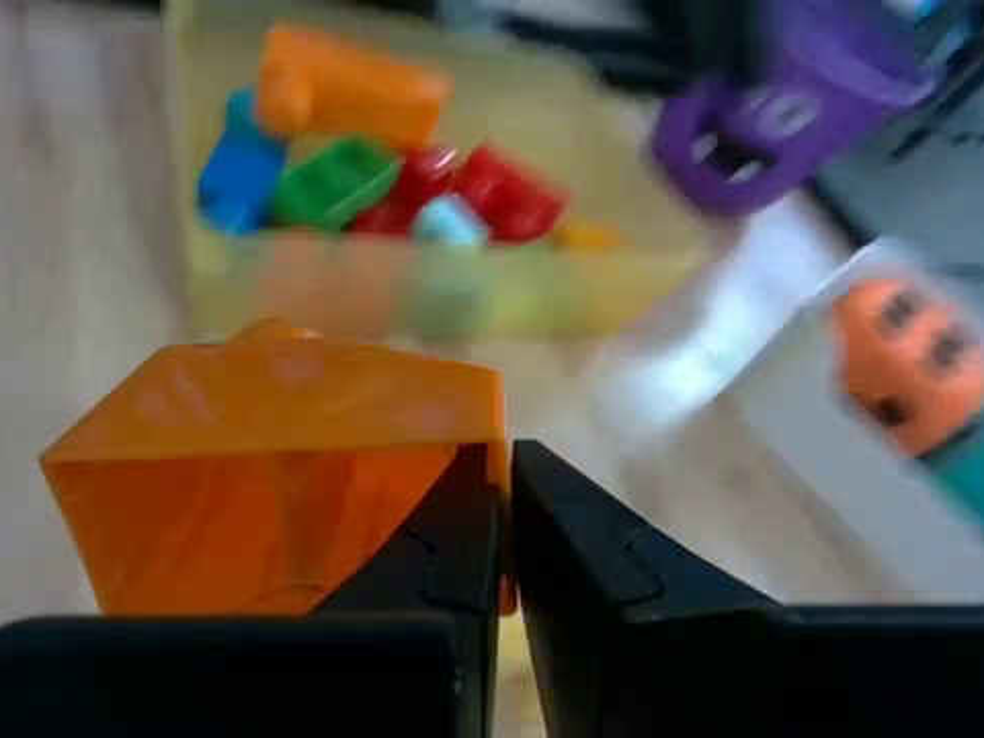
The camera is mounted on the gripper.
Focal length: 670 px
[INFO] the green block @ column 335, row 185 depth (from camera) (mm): 321
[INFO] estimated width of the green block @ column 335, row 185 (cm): 3.5
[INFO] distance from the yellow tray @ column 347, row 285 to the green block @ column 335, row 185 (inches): 2.5
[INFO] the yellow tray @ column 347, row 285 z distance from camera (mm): 288
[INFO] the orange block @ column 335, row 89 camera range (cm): 32.7
